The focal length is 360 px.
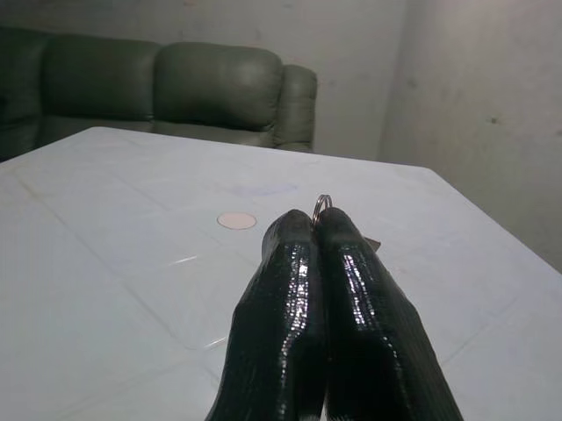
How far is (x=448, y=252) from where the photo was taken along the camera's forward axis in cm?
44.0

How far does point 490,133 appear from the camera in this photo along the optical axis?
2.729 ft

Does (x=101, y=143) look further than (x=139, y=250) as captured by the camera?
Yes

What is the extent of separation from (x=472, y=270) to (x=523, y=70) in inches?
23.91

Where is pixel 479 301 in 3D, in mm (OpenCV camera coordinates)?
(198, 93, 349)

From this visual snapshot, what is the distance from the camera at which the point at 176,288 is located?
31.6 cm

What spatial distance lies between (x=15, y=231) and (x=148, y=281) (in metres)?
0.171

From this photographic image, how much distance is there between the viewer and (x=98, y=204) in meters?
0.451

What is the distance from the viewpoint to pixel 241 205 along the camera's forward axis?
19.62 inches

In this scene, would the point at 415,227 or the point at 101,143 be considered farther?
the point at 101,143

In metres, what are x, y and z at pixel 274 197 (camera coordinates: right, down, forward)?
(-0.005, -0.013, 0.541)

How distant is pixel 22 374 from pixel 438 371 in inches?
10.19

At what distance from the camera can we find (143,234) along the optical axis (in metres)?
0.397

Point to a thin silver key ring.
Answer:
(324, 203)

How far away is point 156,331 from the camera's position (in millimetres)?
267

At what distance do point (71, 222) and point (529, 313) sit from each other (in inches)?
19.10

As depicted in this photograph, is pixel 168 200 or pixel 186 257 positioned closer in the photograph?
pixel 186 257

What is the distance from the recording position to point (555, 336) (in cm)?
31.0
